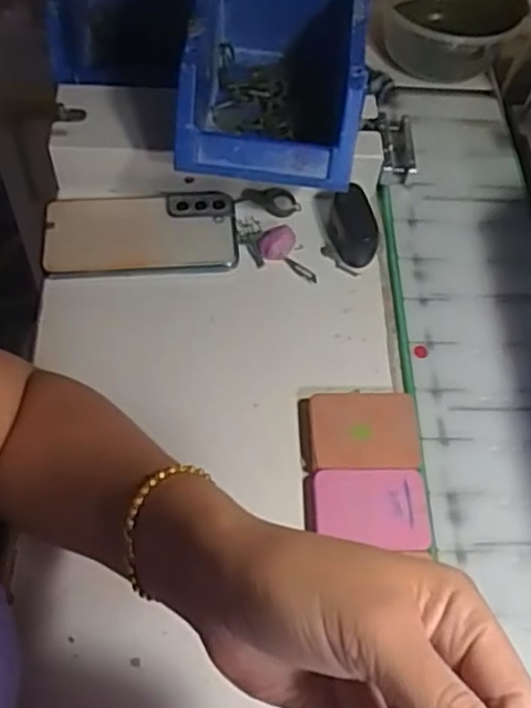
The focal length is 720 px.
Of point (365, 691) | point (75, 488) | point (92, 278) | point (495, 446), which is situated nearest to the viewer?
point (365, 691)

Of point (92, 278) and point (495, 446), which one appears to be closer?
point (495, 446)

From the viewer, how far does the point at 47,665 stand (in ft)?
1.31

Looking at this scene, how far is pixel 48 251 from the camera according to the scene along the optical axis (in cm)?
55.1

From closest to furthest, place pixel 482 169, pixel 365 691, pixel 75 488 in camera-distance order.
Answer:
1. pixel 365 691
2. pixel 75 488
3. pixel 482 169

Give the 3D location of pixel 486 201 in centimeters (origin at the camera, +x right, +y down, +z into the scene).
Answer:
(18.0, -12.4, 59.1)

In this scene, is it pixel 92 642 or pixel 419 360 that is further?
pixel 419 360

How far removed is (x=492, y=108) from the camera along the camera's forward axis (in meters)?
0.66

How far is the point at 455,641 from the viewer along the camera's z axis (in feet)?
0.72

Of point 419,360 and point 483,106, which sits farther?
point 483,106

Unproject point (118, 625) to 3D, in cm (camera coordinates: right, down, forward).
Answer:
(-8.6, 16.0, 41.5)

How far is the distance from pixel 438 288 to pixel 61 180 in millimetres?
309

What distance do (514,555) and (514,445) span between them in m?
0.08

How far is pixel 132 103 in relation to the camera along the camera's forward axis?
61.4 centimetres

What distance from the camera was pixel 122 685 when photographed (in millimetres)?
397

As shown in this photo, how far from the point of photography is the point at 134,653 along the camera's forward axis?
0.41 m

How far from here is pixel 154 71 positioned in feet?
1.95

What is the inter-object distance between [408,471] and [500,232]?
0.744 feet

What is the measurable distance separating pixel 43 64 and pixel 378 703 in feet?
2.55

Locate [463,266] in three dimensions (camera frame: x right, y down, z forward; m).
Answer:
(0.152, -0.067, 0.555)

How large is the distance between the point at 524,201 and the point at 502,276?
3.18 inches

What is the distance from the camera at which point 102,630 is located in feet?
1.35

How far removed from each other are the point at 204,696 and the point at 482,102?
0.55 m
